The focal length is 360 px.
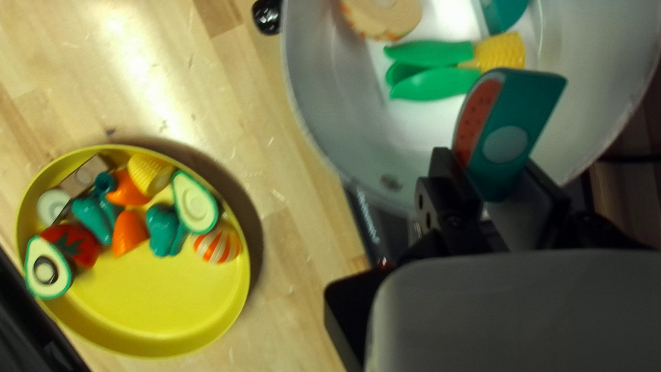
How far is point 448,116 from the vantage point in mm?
263

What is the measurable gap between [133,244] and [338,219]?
21.2 cm

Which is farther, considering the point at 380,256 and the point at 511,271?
the point at 380,256

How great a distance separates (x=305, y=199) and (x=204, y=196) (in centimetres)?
10.1

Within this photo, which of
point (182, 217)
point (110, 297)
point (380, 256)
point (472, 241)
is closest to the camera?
point (472, 241)

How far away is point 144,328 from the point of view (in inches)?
17.20

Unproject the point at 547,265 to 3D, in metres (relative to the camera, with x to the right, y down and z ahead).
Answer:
(0.045, 0.017, 0.075)

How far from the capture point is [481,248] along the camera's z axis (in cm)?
10.0

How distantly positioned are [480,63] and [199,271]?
347mm

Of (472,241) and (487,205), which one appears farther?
(487,205)

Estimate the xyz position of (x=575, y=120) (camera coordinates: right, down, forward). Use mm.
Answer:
(143, -36, 210)

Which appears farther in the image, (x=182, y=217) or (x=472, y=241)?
(x=182, y=217)

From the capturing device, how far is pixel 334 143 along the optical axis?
21.1cm

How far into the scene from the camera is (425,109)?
26.2cm

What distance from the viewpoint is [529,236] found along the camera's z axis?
0.126 meters

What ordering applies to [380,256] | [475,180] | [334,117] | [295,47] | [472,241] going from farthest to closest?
1. [380,256]
2. [334,117]
3. [295,47]
4. [475,180]
5. [472,241]

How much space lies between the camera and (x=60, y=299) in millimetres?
420

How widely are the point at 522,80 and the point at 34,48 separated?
42.4cm

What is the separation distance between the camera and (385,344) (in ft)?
0.214

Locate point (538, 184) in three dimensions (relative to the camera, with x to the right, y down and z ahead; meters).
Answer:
(0.072, 0.000, 0.124)

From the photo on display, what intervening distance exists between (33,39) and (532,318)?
1.483 feet

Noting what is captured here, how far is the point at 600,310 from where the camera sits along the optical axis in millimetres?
66

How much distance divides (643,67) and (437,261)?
0.188 metres
